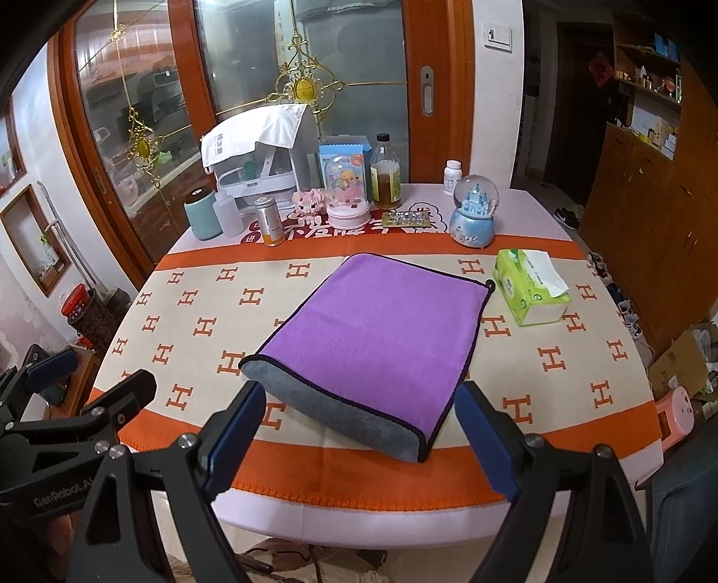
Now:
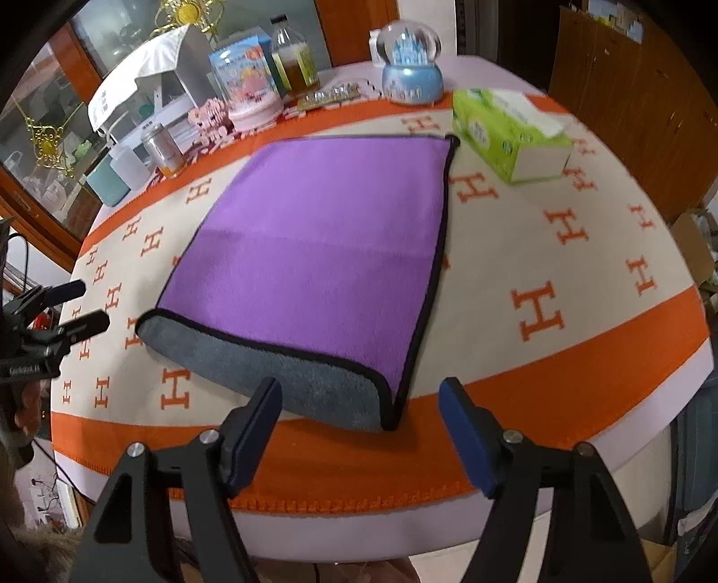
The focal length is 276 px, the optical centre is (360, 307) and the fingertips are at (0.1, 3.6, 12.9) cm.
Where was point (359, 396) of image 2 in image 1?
[408, 440]
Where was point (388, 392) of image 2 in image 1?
[423, 440]
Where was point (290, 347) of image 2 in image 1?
[368, 406]
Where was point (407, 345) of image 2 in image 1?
[438, 418]
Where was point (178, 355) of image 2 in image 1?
[284, 393]
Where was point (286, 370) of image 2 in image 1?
[365, 419]
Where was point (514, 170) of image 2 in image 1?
[524, 318]
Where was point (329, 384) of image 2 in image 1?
[390, 431]
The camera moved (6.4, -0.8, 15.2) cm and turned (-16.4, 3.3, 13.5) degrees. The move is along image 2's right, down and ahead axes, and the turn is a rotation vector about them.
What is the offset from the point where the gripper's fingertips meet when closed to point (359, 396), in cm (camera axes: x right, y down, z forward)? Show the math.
Match in image 1: (408, 440)
Lens distortion: too large to triangulate
Estimated depth ≈ 17.9 cm
Right of the camera ≈ -0.1 cm
Down from the camera ≈ 6.0 cm
Offset = (right, down, depth) − fingertips = (-0.1, 6.0, 17.9) − (0.1, 3.6, 12.9) = (-0.2, 2.4, 5.0) cm
If I closed now, would that point be between the fingertips? no
